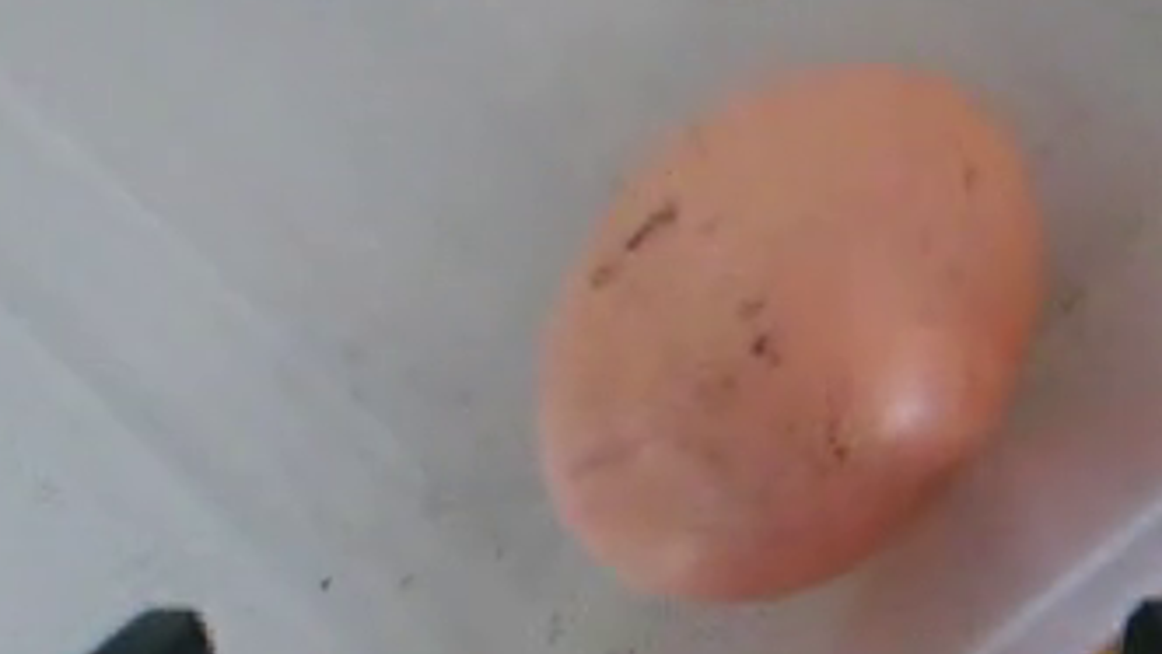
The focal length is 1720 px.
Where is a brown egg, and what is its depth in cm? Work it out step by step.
Pixel: (799, 306)
Opposite edges: (580, 537), (993, 124)
Size in pixels = √((993 - 580)² + (537 - 124)²) = 584 px
Actual size ≈ 5.3 cm
Depth = focal length × actual size / size in pixels = 1720 × 5.3 / 584 = 15.6 cm
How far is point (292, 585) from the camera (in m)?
0.218
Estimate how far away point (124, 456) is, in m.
0.219
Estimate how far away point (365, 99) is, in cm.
19.8
